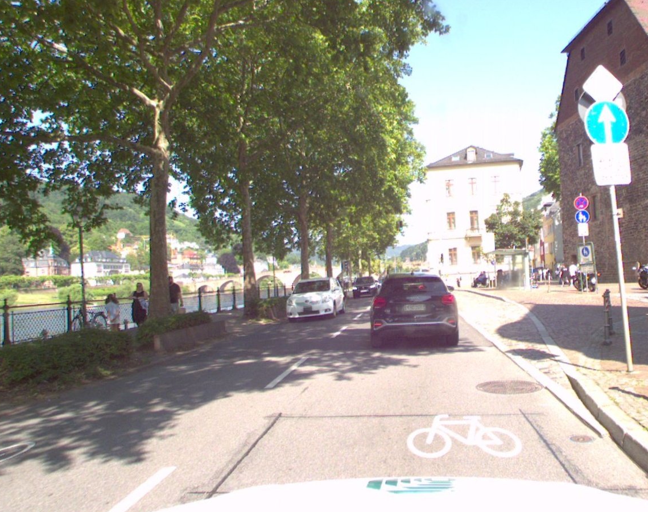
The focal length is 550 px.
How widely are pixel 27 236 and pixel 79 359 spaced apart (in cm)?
966

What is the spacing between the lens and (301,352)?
436 inches

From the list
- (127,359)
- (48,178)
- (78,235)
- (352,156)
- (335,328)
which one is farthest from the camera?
(352,156)

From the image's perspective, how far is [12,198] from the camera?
62.7 ft

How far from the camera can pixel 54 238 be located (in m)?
19.4

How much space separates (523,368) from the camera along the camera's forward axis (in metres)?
7.83

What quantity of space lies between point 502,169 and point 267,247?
3337 cm

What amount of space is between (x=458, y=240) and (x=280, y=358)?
181ft

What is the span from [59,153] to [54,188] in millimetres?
1244

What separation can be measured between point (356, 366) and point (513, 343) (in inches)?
139

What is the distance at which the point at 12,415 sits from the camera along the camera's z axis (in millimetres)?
8015

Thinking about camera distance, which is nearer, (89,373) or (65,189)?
(89,373)

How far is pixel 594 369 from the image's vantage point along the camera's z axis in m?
6.84

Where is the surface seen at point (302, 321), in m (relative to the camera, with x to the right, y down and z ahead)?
(-0.60, 2.44, 20.92)

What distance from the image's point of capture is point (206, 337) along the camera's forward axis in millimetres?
16284

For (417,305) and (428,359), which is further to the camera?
(417,305)

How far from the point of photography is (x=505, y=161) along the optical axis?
6150cm

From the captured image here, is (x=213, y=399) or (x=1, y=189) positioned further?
(x=1, y=189)

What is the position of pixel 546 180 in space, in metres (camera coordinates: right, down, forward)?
(29.97, -9.99, 70.06)

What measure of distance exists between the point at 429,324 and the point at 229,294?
22.2 metres

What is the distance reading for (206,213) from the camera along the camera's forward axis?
2988cm

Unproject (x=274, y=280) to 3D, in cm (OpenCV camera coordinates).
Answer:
(-308, 173, 3928)

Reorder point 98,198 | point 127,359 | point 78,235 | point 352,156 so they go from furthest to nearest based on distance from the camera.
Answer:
point 352,156
point 98,198
point 78,235
point 127,359
